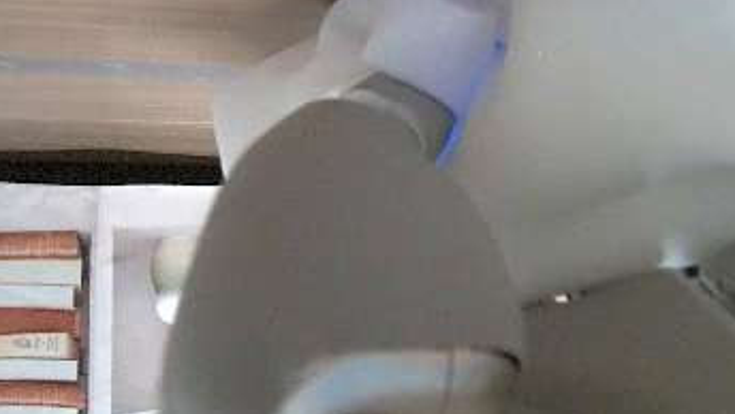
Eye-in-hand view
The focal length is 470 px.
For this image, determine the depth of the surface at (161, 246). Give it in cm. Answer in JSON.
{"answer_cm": 43.1}
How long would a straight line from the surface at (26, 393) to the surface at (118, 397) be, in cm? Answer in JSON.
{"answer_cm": 7.2}
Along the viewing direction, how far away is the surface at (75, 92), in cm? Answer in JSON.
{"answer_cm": 27.4}
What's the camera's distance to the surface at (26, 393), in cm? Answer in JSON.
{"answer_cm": 41.7}
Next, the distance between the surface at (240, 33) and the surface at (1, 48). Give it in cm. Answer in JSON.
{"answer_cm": 10.9}
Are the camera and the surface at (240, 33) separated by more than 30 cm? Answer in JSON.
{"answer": false}
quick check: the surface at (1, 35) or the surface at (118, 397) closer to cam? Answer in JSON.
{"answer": "surface at (1, 35)"}
